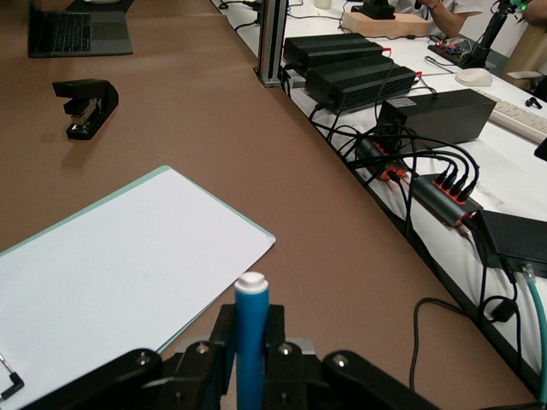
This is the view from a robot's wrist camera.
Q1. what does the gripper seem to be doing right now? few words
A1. holding a marker near a whiteboard

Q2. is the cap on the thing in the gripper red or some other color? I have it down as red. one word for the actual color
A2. White

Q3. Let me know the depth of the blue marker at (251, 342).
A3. 14.6 centimetres

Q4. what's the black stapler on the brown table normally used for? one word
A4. Stapling

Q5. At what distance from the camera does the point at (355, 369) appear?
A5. 10.6 centimetres

